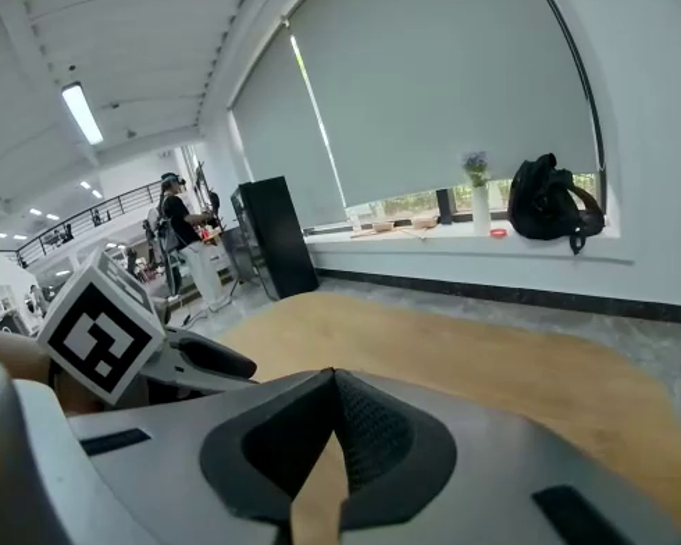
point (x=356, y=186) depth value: 160.7 centimetres
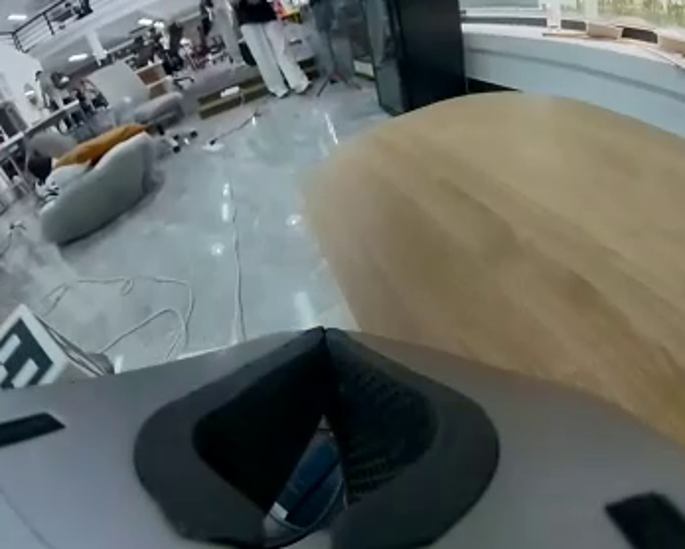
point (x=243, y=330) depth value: 83.6 centimetres
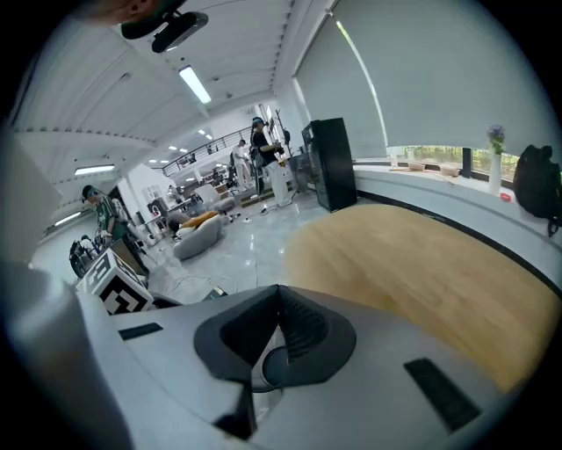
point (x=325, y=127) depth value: 117.5 centimetres
